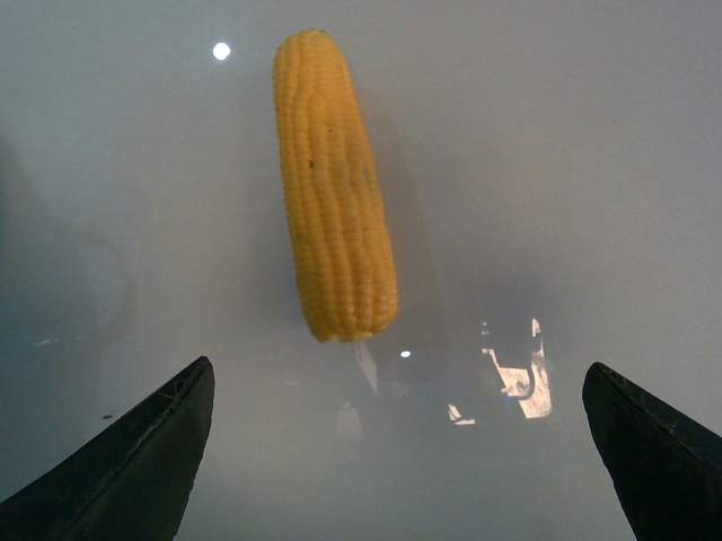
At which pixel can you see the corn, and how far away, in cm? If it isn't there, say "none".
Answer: (335, 186), 20.5 centimeters
